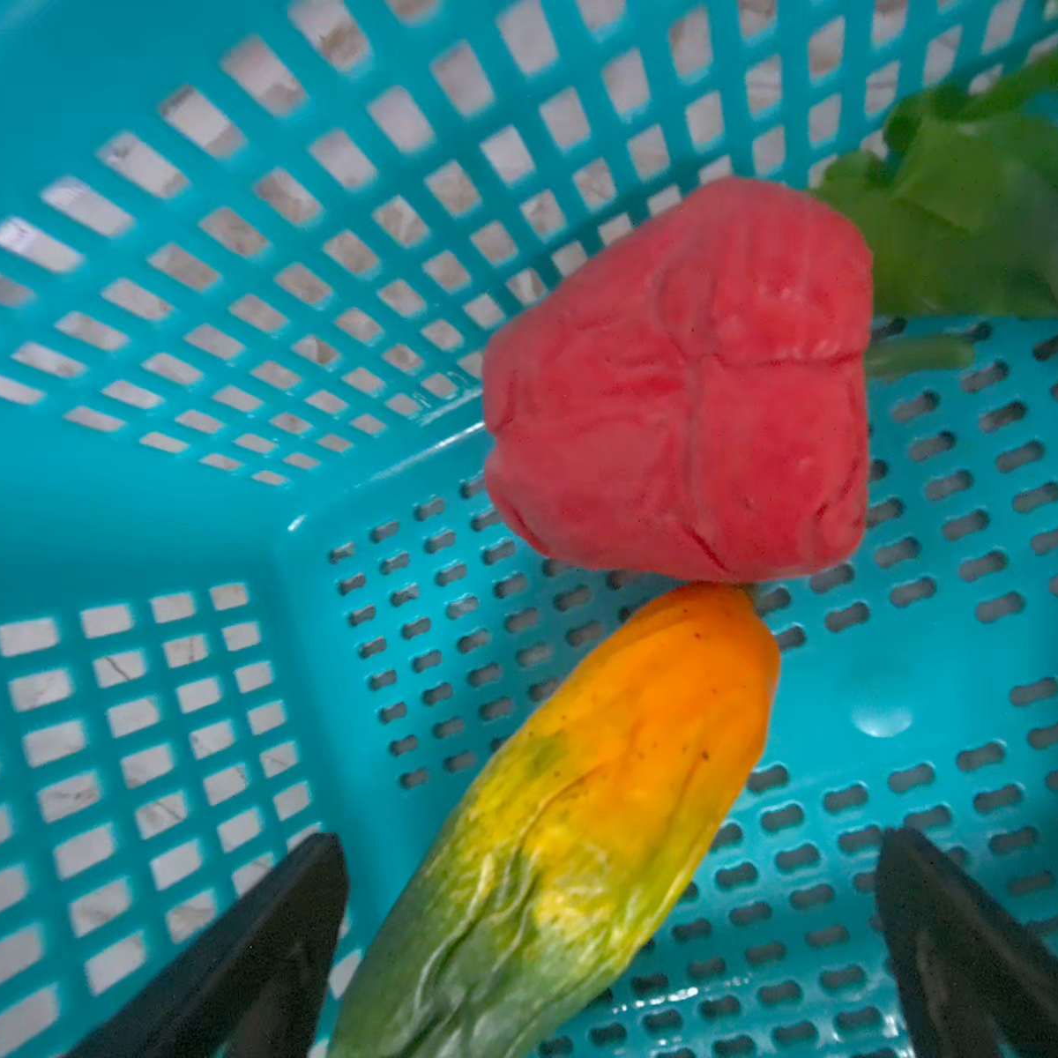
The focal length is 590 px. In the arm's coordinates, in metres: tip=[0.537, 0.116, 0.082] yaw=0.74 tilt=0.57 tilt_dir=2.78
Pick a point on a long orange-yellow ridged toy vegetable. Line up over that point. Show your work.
Long orange-yellow ridged toy vegetable: pixel (558, 868)
Going straight down, the gripper lands at: (619, 839)
Offset right in the image: about -0.010 m
Offset up in the image: about -0.005 m
Image right, in the arm's axes = (cos(yaw), sin(yaw)) = (cos(0.74), sin(0.74)) = (0.738, 0.674)
Image up, in the arm's axes = (-sin(yaw), cos(yaw)) = (-0.674, 0.738)
Move = offset right * image right + offset up * image up = -0.010 * (0.738, 0.674) + (-0.005) * (-0.674, 0.738) = (-0.004, -0.010) m
Target = tip + move = (0.537, 0.116) + (-0.004, -0.010) = (0.533, 0.106) m
Distance to move = sqrt((-0.004)^2 + (-0.010)^2) = 0.011 m
Lined up already (within 0.02 m)? 0.011 < 0.02, so yes
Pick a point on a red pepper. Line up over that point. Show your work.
Red pepper: pixel (675, 387)
Going straight down, the gripper lands at: (619, 839)
Offset right in the image: about 0.012 m
Offset up in the image: about 0.071 m
Image right, in the arm's axes = (cos(yaw), sin(yaw)) = (cos(0.74), sin(0.74)) = (0.738, 0.674)
Image up, in the arm's axes = (-sin(yaw), cos(yaw)) = (-0.674, 0.738)
Move = offset right * image right + offset up * image up = 0.012 * (0.738, 0.674) + 0.071 * (-0.674, 0.738) = (-0.039, 0.060) m
Target = tip + move = (0.537, 0.116) + (-0.039, 0.060) = (0.498, 0.176) m
Distance to move = sqrt((-0.039)^2 + 0.060^2) = 0.072 m
Lined up already (within 0.02 m)? 0.072 >= 0.02, so no
